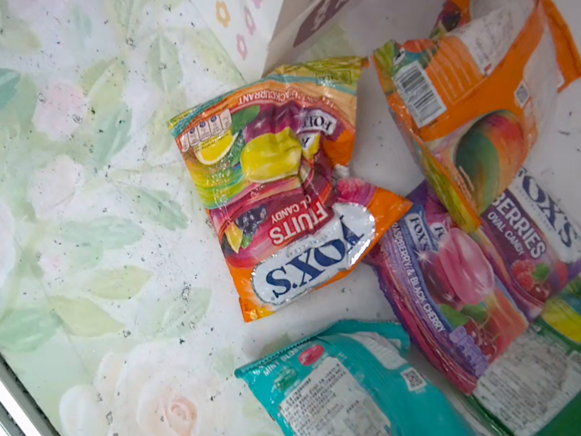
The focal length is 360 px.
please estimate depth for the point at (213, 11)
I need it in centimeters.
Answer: About 25.4 cm.
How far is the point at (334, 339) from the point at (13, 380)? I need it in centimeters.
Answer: About 23.5 cm.
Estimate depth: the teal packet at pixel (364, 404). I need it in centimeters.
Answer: About 21.6 cm.
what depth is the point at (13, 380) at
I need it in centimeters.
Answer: About 22.5 cm.
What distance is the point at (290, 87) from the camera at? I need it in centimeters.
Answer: About 24.6 cm.
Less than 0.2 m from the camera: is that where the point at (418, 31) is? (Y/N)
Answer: N.
